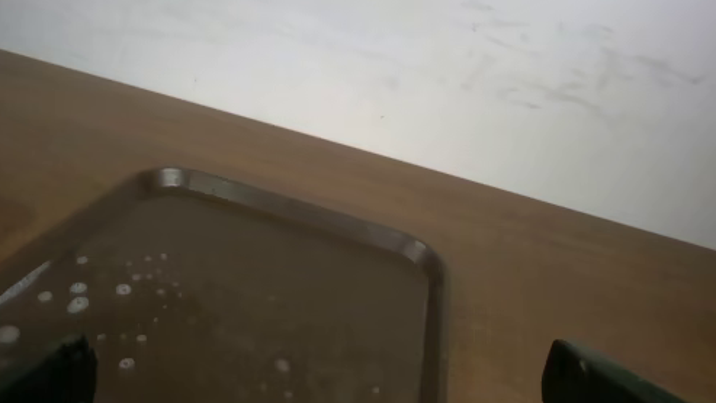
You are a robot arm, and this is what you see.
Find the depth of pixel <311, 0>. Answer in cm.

It's roughly 56.8 cm from the lens.

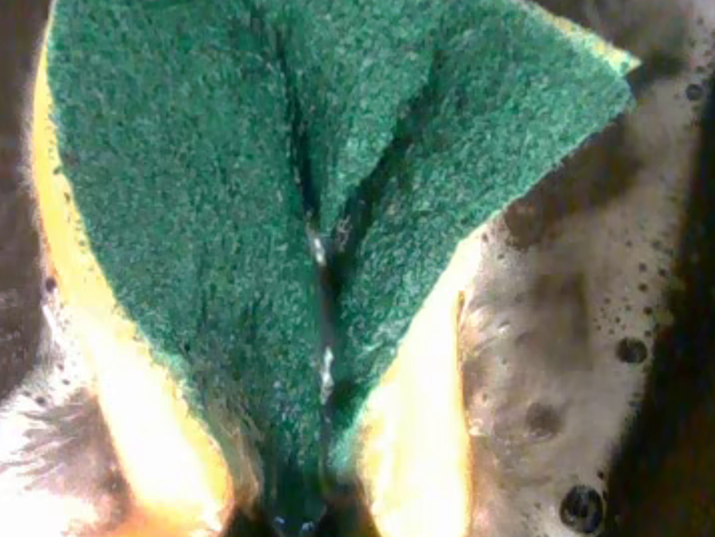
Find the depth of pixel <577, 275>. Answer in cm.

It's roughly 11.3 cm from the lens.

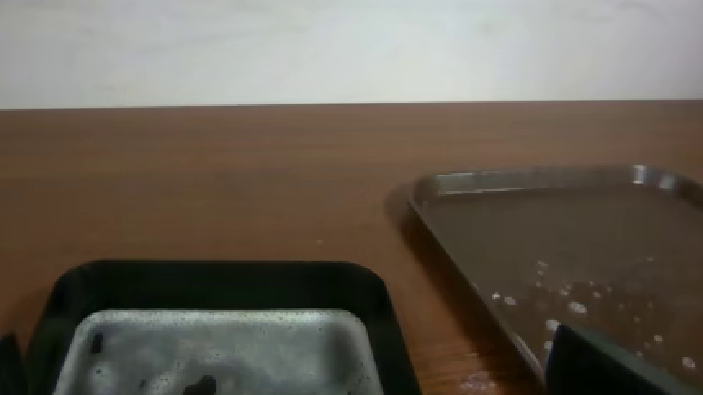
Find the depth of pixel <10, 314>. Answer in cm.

It's roughly 30.9 cm from the lens.

